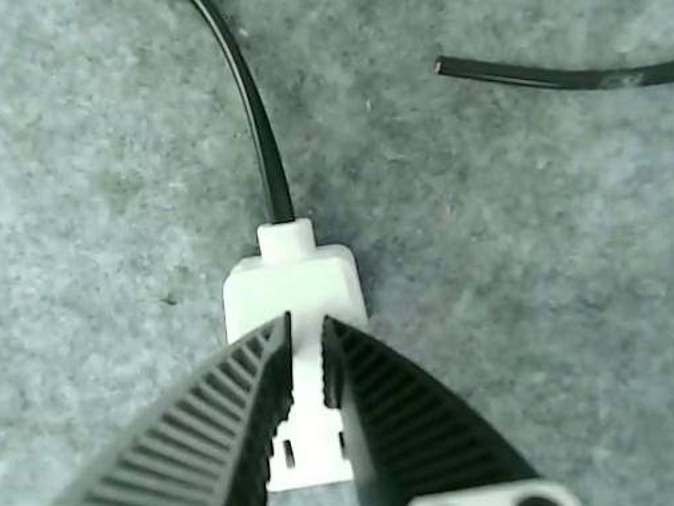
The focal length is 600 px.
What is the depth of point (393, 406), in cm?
9.5
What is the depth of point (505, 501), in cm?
7.3
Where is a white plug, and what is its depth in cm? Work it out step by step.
Location: (298, 282)
Edges: (281, 224), (321, 483)
Size in pixels = √((321 - 281)² + (483 - 224)²) = 262 px
Actual size ≈ 5.6 cm
Distance = focal length × actual size / size in pixels = 600 × 5.6 / 262 = 12.8 cm
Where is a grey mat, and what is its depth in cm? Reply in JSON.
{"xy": [574, 317], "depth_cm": 12.7}
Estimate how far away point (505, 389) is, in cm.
13.2
